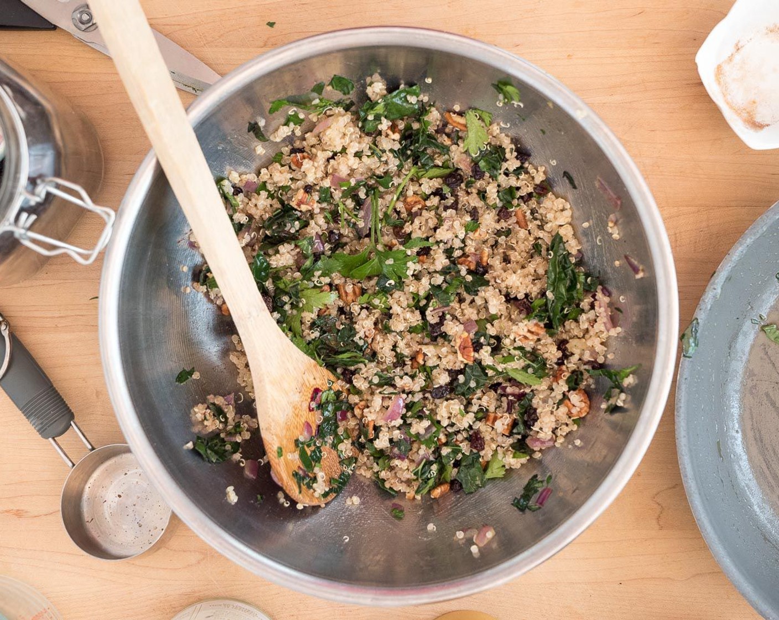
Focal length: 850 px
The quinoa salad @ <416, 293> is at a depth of 0.469 m.
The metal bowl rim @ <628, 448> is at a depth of 0.414 m.
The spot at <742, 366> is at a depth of 0.482 m.
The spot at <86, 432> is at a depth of 0.499 m.
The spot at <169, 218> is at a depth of 0.435 m.
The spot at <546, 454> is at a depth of 0.462 m.
